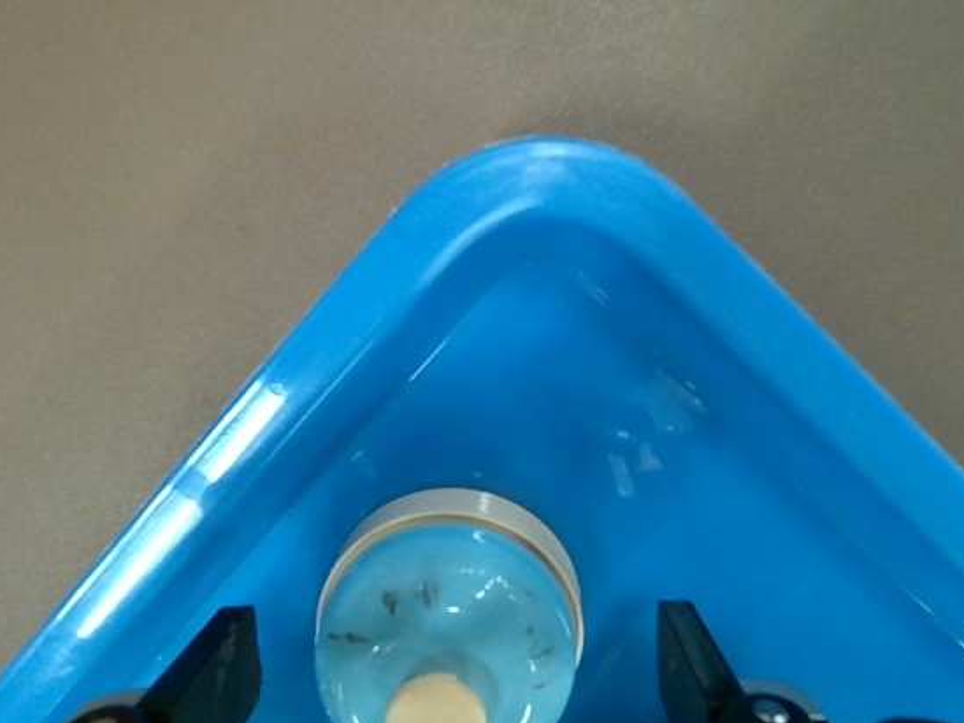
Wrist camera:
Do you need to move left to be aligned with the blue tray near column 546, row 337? No.
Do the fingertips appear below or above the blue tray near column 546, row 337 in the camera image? Below.
